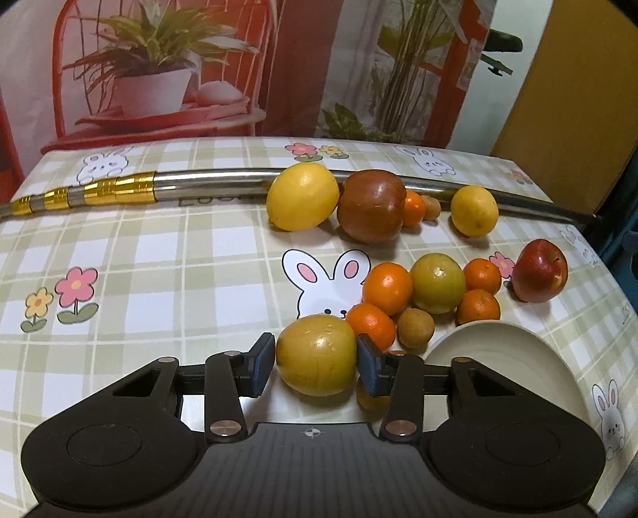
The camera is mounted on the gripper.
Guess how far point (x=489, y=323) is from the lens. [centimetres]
About 18.4 centimetres.
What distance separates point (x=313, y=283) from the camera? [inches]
Somewhere near 8.6 inches.
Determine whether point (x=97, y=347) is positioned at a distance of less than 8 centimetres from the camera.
no
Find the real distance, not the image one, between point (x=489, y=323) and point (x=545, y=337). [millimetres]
Estimated: 115 millimetres.
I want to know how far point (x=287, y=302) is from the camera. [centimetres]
The depth is 20.4 centimetres.
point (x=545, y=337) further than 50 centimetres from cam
no
